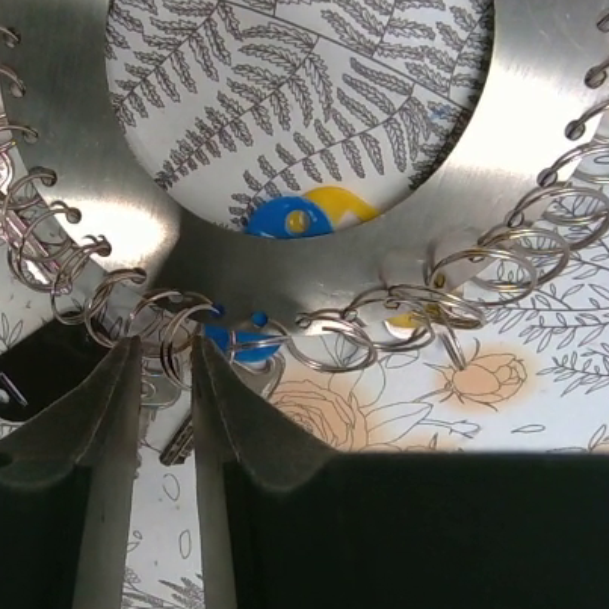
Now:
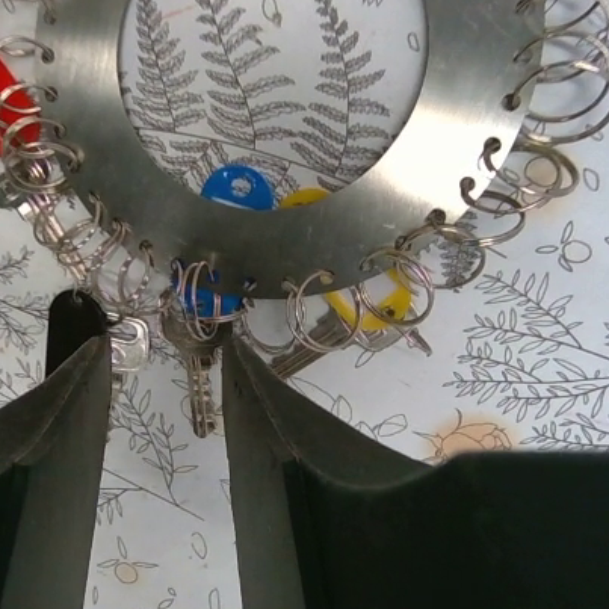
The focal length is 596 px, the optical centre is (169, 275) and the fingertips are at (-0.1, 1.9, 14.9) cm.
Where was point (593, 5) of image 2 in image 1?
out of view
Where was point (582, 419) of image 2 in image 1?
[606, 349]
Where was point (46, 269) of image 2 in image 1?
out of view
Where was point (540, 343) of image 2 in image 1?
[578, 267]
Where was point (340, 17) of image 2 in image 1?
out of view
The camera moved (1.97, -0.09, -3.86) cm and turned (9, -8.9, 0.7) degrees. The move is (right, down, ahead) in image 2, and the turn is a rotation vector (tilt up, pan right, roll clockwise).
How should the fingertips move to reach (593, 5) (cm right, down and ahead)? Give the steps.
In image 1: out of view, so can't triangulate
Depth by eye ~ 14.4 cm
Right of the camera ~ 10.4 cm
Down from the camera ~ -6.6 cm
From the fingertips = (right, down, depth) - fingertips = (10.4, -6.6, 14.4) - (-0.1, 1.9, 14.9) = (10.5, -8.5, -0.5) cm
Between the fingers? no
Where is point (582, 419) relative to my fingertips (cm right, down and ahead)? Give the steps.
In image 1: (606, 349)
Lens distortion: small
Corrected for the turn = (606, 349) rotated by (-9, 8.9, -0.7) degrees = (790, 458)
Disparity in x = 790 - 582 = 208 px
Pixels from centre = 790 - 169 = 621 px
Depth = (focal length * move right - pixels from centre * move ahead) / disparity = (596 * 1.97 - 621 * (-3.86)) / 208 = (1174.12 - (-2397.06)) / 208 = 3571.18 / 208 = 17.2 cm
Right of the camera ~ 12.1 cm
Down from the camera ~ 4.2 cm
From the fingertips = (right, down, depth) - fingertips = (12.1, 4.2, 17.2) - (-0.1, 1.9, 14.9) = (12.2, 2.3, 2.3) cm
Between the fingers? no
